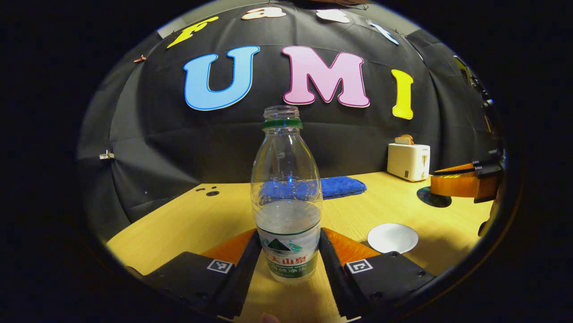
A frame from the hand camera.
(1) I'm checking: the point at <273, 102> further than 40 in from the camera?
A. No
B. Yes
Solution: A. No
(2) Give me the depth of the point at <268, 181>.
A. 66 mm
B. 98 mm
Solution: B. 98 mm
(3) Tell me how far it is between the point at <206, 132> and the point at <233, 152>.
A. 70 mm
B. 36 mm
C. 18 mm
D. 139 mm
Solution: D. 139 mm
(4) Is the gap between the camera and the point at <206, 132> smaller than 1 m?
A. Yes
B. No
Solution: A. Yes
